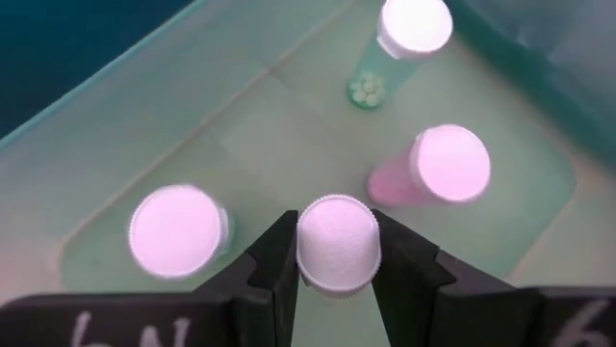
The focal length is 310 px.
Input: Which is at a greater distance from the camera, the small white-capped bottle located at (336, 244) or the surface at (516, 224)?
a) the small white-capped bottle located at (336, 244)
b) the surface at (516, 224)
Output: b) the surface at (516, 224)
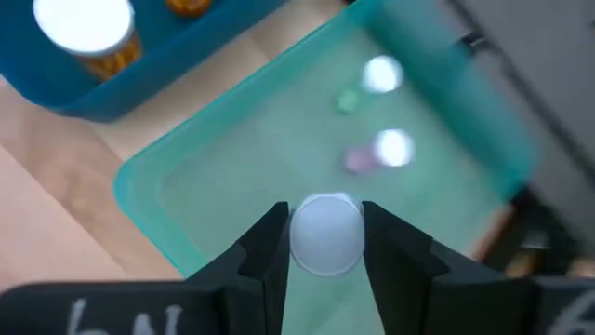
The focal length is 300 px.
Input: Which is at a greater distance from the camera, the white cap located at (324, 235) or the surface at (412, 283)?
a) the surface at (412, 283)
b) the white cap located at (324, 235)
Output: b) the white cap located at (324, 235)
